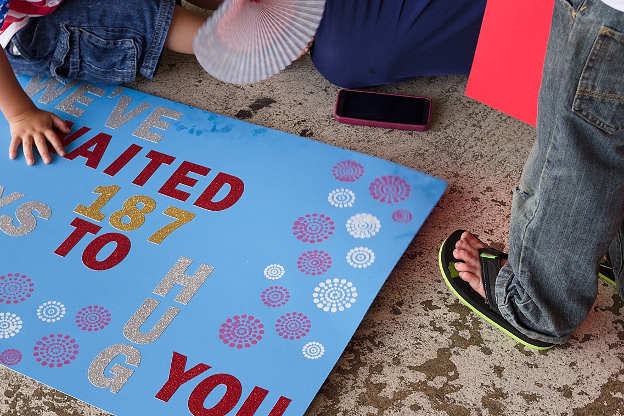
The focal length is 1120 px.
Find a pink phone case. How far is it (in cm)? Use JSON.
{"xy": [381, 122], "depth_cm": 160.6}
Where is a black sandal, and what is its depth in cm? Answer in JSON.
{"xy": [489, 288], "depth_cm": 137.3}
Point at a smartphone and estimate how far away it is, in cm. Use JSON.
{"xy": [383, 109], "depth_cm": 162.1}
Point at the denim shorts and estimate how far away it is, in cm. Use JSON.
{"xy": [107, 18], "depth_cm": 165.9}
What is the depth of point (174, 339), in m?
1.382
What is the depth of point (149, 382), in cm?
134.7
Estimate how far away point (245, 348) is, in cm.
137.0
